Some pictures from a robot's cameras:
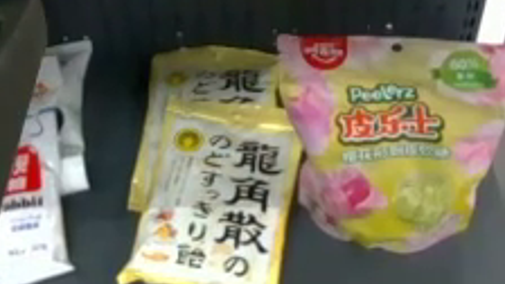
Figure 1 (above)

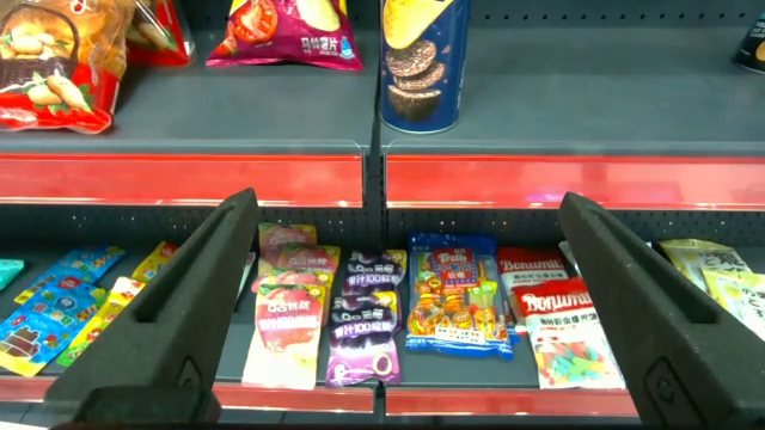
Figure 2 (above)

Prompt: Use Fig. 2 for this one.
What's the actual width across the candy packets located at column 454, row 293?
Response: Something like 0.155 m.

